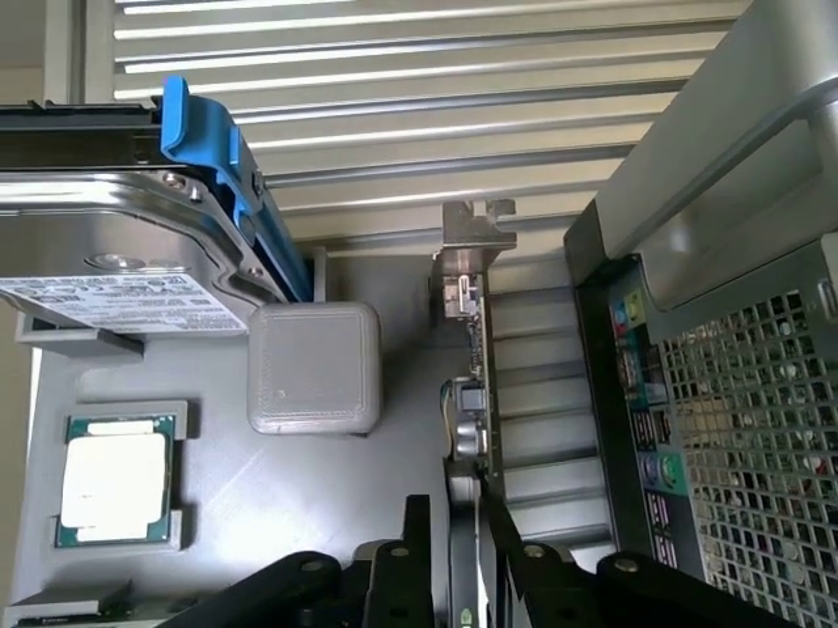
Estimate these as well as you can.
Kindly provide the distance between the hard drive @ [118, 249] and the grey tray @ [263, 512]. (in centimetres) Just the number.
14.4
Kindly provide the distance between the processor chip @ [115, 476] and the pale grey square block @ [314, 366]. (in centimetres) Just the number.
16.6
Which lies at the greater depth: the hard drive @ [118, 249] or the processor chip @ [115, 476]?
processor chip
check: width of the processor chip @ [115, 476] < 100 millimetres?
yes
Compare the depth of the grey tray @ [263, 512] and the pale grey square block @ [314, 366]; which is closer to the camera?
pale grey square block
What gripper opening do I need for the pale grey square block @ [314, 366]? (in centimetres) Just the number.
2.8
